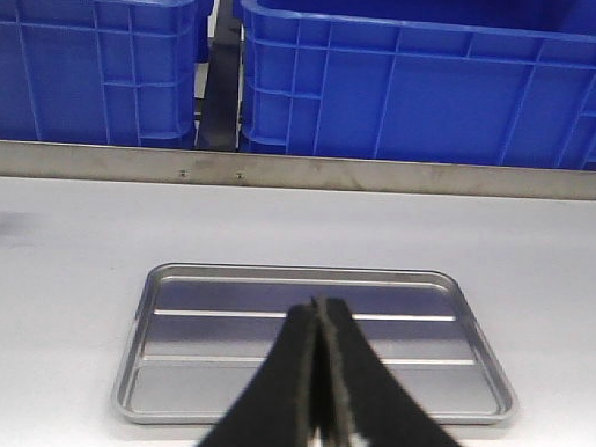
Input: Taking depth into account, what's the distance between pixel (532, 405) and pixel (214, 323), in millimetres? No need to be exact.
Output: roughly 210 mm
Input: tray visible? Answer yes or no.
Output: yes
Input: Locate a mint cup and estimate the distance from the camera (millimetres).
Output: I can't find the mint cup in this picture.
Input: Depth to pixel (195, 383), please. Measure in millimetres. No need to be exact.
Output: 348 mm, roughly.
